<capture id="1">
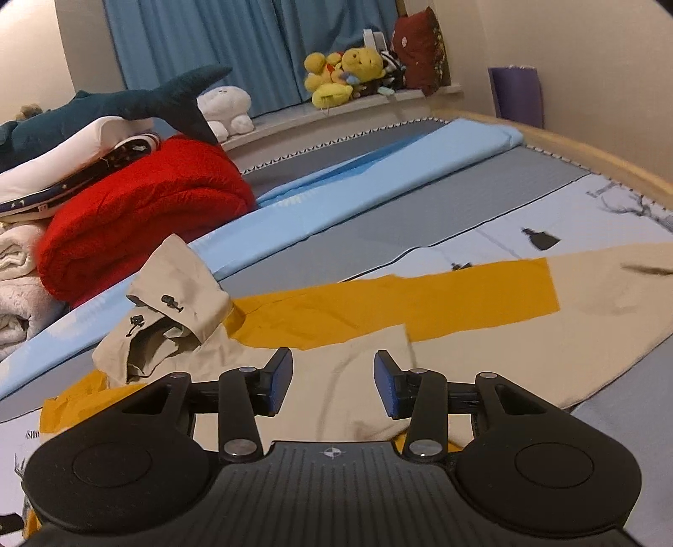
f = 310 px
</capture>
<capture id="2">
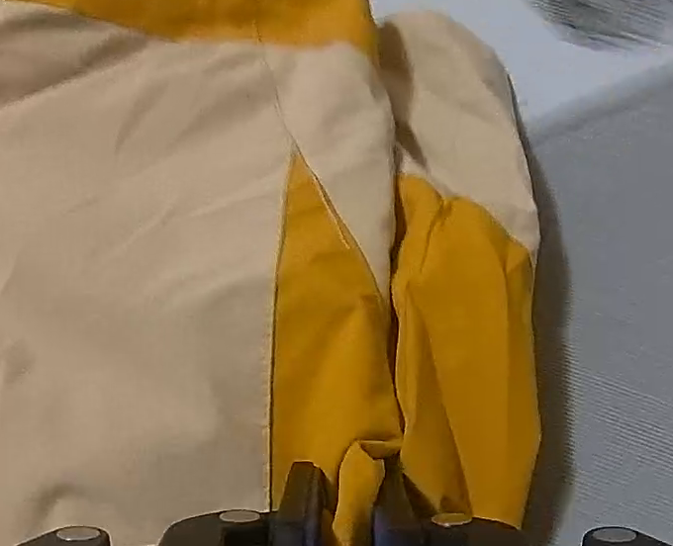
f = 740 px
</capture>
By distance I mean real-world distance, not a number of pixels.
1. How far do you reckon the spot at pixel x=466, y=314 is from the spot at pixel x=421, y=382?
0.021 metres.
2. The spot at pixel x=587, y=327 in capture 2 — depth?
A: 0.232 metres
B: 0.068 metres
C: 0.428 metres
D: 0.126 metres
A
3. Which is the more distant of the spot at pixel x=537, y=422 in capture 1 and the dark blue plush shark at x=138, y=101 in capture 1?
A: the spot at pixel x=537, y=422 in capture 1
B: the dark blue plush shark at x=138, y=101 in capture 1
B
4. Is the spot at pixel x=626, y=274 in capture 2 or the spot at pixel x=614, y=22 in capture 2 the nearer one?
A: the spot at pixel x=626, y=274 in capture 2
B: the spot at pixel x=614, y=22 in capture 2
A
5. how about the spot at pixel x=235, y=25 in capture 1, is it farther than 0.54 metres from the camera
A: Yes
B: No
A
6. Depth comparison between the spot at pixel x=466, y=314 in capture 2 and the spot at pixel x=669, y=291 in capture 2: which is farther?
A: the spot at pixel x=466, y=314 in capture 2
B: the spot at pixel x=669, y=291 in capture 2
B
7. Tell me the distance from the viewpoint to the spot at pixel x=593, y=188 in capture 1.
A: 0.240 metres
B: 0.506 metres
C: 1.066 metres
B
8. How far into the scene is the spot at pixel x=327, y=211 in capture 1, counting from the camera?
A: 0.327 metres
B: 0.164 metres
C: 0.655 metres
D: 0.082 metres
C
